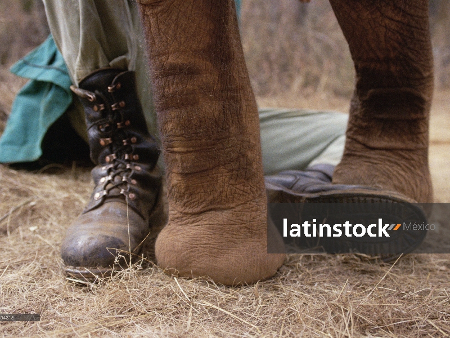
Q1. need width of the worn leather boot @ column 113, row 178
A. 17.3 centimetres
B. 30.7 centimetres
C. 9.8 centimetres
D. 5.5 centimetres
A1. C

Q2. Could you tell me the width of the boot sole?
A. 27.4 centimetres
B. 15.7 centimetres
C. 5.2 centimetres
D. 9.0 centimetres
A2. D

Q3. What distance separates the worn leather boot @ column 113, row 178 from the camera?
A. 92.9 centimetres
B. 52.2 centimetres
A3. A

